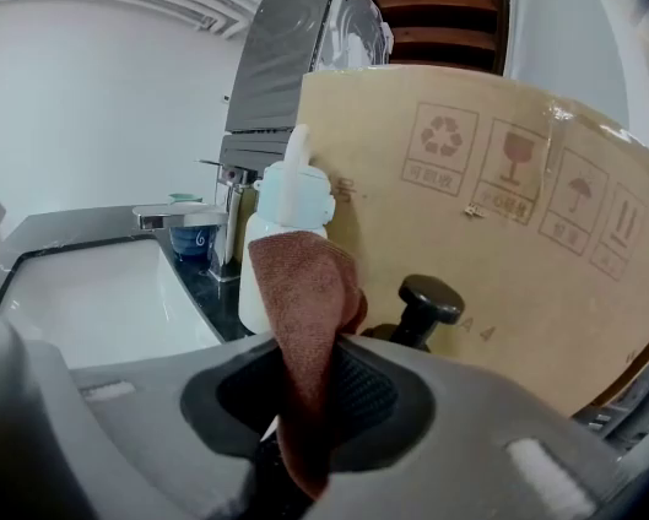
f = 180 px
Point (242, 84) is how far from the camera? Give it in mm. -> It's roughly 548 mm from the lens.
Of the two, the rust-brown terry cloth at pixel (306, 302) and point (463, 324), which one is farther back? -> The more distant is point (463, 324).
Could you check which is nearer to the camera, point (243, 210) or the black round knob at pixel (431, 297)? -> The closer one is the black round knob at pixel (431, 297).
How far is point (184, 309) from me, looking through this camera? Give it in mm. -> It's about 238 mm away.
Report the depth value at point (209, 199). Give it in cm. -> Close to 207 cm.
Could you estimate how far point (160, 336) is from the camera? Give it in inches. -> It's about 10 in away.
